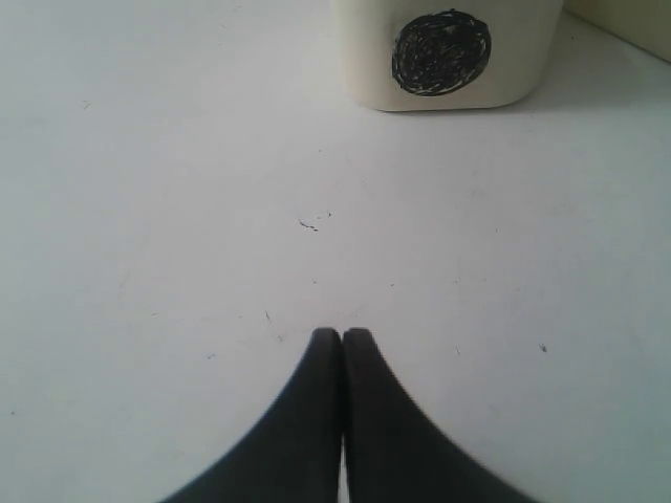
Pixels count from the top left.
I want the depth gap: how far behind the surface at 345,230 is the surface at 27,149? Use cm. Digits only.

7.5

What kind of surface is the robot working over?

It is a flat, whitish surface with a few small dark marks and specks.

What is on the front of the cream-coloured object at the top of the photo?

A scribbled black oval

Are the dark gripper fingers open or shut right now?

The gripper fingers look shut, pressed together along a thin line.

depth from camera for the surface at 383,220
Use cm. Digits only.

31.9

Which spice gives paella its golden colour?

Saffron

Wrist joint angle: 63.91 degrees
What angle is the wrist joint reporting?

63.91 degrees

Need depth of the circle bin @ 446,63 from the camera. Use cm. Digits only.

31.7

